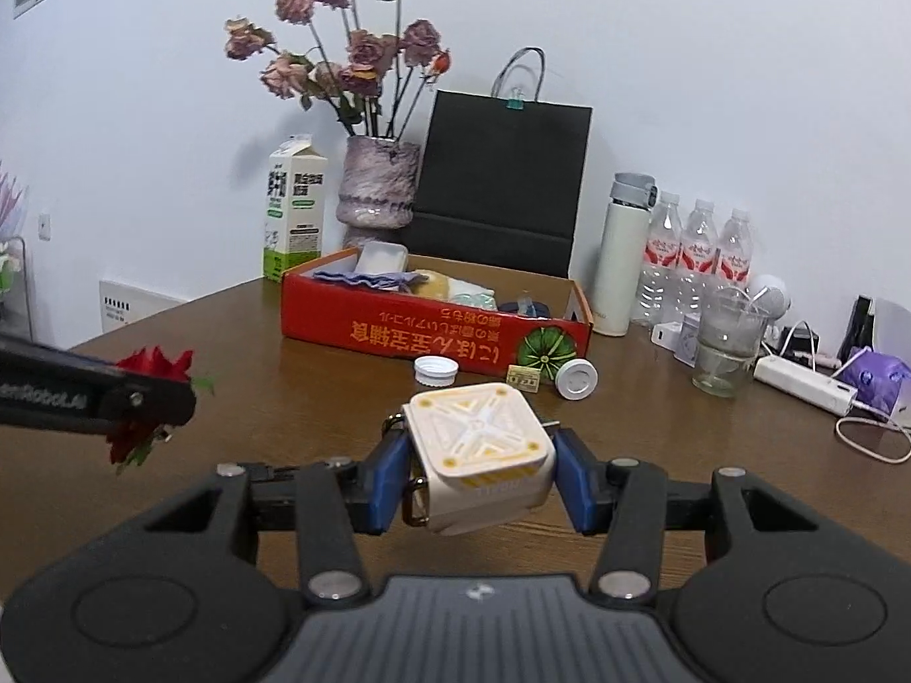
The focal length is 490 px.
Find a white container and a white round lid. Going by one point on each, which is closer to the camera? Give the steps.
White container: pixel (632, 194), depth ≈ 63.2 cm
White round lid: pixel (577, 379), depth ≈ 45.4 cm
Depths: 45.4 < 63.2
Closer to the camera: white round lid
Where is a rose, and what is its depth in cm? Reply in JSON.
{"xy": [419, 39], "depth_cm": 61.1}
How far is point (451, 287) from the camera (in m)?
0.635
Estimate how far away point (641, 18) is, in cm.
68.5
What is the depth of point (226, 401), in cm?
35.5
